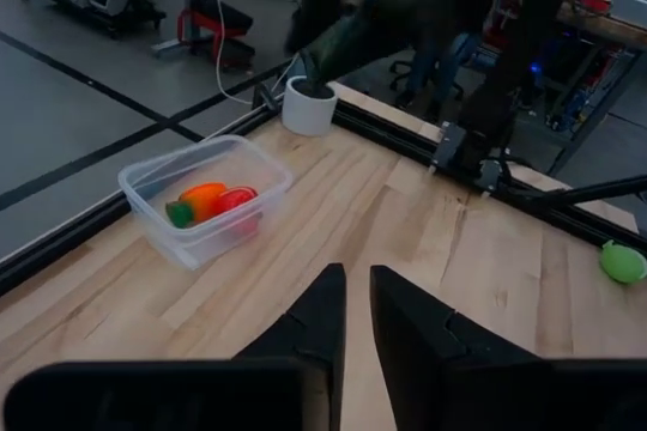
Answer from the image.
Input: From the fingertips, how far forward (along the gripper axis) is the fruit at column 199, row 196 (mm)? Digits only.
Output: 364
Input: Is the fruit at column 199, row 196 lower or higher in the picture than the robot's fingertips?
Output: higher
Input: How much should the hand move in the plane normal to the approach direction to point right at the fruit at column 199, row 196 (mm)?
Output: 165 left; 82 down
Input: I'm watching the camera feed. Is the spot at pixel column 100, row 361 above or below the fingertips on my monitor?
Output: below
